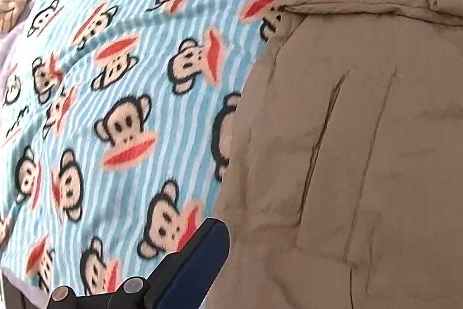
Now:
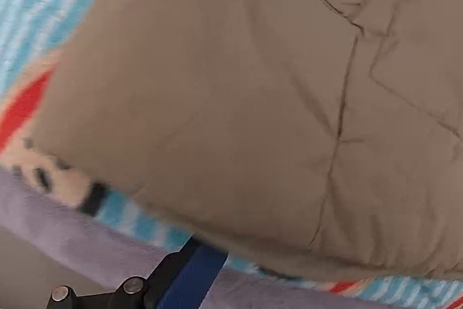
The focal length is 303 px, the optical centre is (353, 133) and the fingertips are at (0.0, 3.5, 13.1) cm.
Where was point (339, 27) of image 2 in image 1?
[338, 270]
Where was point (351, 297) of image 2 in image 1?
out of view
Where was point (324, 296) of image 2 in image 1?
out of view
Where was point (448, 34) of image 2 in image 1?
[420, 228]
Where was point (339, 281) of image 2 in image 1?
out of view
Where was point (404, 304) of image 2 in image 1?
out of view
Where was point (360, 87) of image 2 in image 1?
[361, 303]
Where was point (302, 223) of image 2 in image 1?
out of view
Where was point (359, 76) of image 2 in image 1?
[359, 297]
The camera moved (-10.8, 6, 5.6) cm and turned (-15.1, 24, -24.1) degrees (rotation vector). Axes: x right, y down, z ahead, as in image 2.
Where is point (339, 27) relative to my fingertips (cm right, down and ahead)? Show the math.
Match in image 1: (338, 270)
Lens distortion: significant, but it mostly cancels in the depth
With the camera's turn undone = (338, 270) rotated by (15.1, -24, 24.1) degrees = (165, 150)
Shift in x = 165 - 339 = -174 px
Pixels from centre = 165 - 353 = -188 px
Depth = (focal length · move right - pixels from centre · move ahead) / shift = (303 · (-10.8) - (-188) · 5.6) / (-174) = (-3272.4 - (-1052.8)) / (-174) = -2219.6 / (-174) = 12.8 cm
Right of the camera ≈ -0.6 cm
Down from the camera ≈ -4.7 cm
From the fingertips = (right, down, depth) - fingertips = (-0.6, -4.7, 12.8) - (0.0, 3.5, 13.1) = (-0.6, -8.2, -0.3) cm
If I closed now, would that point be between the fingertips? no
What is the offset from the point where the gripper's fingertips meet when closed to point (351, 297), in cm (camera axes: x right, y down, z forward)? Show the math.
Match in image 1: out of view, so can't triangulate
Estimated depth ≈ 15.6 cm
Right of the camera ≈ -0.1 cm
Down from the camera ≈ 9.4 cm
From the fingertips = (right, down, depth) - fingertips = (-0.1, 9.4, 15.6) - (0.0, 3.5, 13.1) = (-0.1, 5.9, 2.5) cm
If I closed now, would that point be between the fingertips? no
